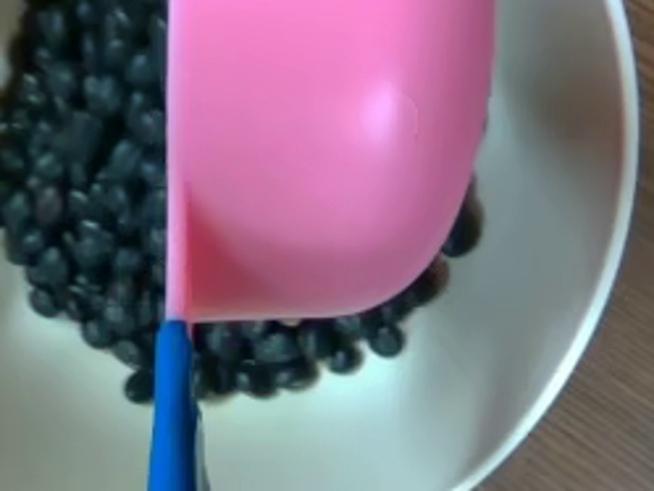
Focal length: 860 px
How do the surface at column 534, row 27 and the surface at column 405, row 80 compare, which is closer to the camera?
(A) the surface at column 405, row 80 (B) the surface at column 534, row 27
A
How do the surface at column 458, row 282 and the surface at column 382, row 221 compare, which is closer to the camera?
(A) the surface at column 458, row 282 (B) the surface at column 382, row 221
B
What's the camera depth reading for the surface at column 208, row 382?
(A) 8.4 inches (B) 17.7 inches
A
